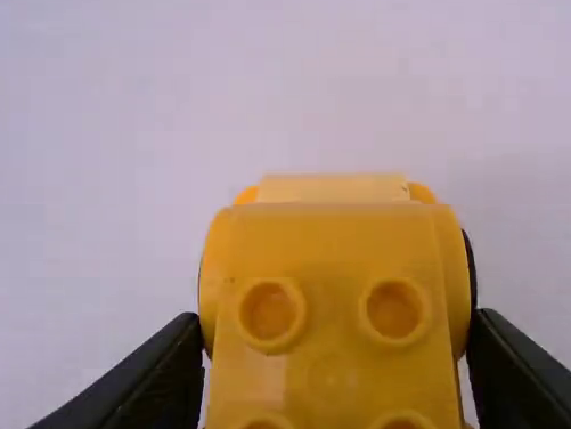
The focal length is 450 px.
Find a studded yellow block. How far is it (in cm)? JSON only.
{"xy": [331, 322], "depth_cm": 7.0}
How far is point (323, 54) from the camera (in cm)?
19.9
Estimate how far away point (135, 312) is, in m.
0.18
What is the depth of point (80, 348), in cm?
17.5
